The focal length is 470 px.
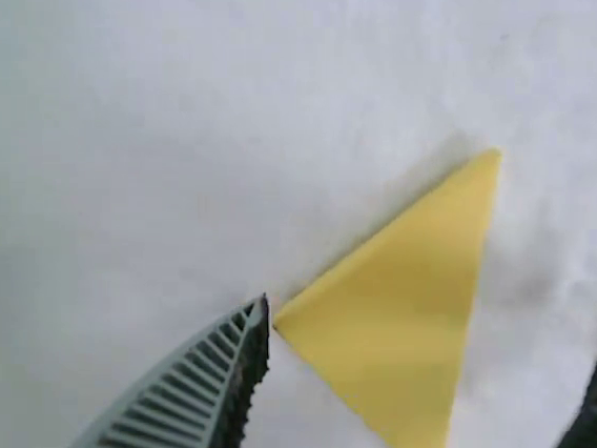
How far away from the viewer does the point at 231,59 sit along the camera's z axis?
4.25 inches

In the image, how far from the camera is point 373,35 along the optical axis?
4.11 inches

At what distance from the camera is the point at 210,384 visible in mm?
93

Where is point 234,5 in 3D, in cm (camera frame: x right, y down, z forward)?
(-1.4, -4.7, 10.4)

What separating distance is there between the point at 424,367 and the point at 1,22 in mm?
131

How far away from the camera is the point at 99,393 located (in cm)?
14.2

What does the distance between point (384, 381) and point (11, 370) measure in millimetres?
110

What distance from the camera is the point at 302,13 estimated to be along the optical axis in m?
0.104

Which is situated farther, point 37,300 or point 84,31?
point 37,300

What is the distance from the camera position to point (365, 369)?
0.122 metres

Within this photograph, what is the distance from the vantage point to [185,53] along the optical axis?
0.108 metres

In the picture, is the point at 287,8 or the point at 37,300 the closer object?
the point at 287,8

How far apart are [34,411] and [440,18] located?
0.158m

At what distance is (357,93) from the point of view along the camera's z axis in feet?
0.356

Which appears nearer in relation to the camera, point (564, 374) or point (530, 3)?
point (530, 3)

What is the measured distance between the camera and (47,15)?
10.8 cm

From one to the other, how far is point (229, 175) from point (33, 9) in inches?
2.24

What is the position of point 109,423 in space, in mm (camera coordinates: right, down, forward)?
(-33, 35, 83)

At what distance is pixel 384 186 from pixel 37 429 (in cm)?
13.1

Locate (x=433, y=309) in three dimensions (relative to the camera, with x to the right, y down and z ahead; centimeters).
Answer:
(3.3, 2.1, 11.7)

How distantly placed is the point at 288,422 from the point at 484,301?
66 millimetres
